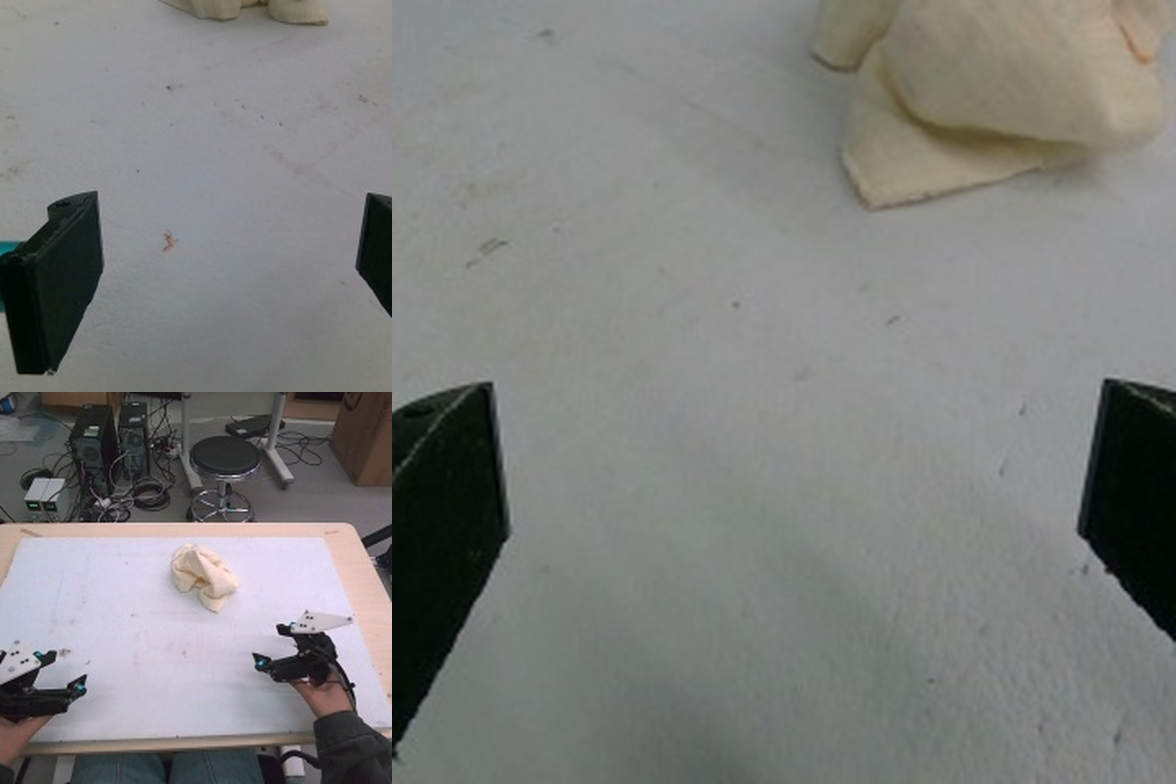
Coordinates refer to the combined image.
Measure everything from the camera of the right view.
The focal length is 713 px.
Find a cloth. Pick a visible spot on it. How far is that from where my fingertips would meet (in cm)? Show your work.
Where the fingertips would meet: at (774, 432), depth ≈ 11.2 cm
Cloth: at (1008, 83), depth ≈ 20.6 cm
Ahead = object depth − fingertip depth = 20.6 − 11.2 = 9.4 cm
Right of the fingertips ≈ 7.6 cm
Down from the fingertips ≈ -9.7 cm
Straight-line distance = √(ahead² + right² + down²) = √(9.4² + 7.6² + (-9.7)²) = 15.5 cm
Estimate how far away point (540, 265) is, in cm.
21.9
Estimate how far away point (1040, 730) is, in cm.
13.1
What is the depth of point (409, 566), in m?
0.074
